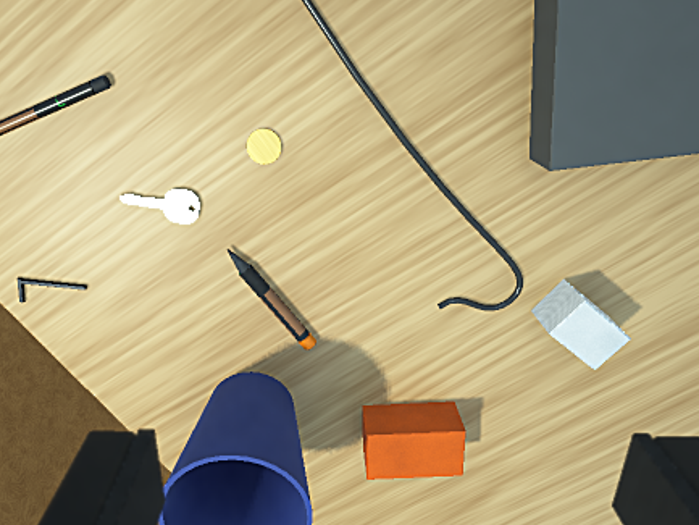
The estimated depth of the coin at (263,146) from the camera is 35.3 centimetres.
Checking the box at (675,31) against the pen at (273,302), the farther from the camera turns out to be the pen.
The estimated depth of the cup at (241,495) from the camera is 38.7 centimetres.
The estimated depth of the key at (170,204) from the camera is 36.0 centimetres.
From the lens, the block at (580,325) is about 37.3 centimetres away.
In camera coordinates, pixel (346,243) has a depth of 38.1 centimetres.
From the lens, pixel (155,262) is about 37.7 centimetres away.
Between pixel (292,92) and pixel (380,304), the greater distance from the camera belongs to pixel (380,304).
